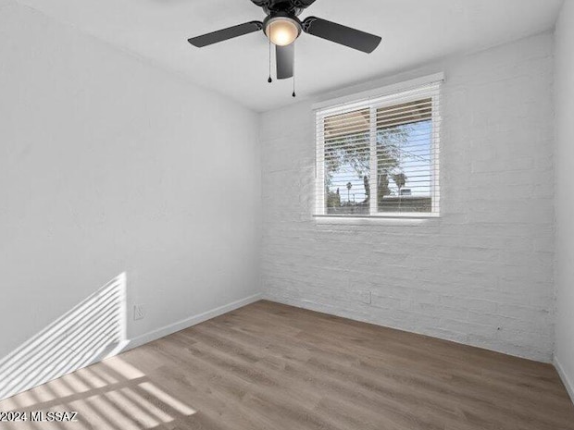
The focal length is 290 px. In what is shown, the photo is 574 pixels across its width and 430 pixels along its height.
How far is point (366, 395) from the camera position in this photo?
1793 mm

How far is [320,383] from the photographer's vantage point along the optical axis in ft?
6.29

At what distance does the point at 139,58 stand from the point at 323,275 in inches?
106

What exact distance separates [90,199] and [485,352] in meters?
3.22

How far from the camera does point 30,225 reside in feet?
6.11

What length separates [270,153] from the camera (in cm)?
367

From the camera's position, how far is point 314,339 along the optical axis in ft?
8.44

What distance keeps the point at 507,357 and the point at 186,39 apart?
11.2ft

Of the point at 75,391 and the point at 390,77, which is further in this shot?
the point at 390,77

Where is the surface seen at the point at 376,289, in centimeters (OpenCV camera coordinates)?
(87, 74, 290)

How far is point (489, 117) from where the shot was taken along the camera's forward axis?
234cm

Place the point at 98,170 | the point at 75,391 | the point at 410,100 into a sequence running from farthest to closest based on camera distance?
the point at 410,100, the point at 98,170, the point at 75,391

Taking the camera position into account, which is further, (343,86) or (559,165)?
(343,86)

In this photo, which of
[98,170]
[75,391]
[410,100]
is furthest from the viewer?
[410,100]

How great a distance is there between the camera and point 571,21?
1.73m

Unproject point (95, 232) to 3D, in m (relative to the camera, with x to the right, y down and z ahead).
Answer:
(-1.43, 0.13, 2.18)

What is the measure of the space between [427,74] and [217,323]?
3050mm

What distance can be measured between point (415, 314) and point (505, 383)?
33.0 inches

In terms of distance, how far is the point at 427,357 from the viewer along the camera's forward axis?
7.37ft

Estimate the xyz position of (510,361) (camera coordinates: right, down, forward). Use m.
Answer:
(1.64, 1.07, 2.18)

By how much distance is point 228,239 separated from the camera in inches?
130

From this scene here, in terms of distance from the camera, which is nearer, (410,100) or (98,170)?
(98,170)

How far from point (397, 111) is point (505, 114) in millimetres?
848
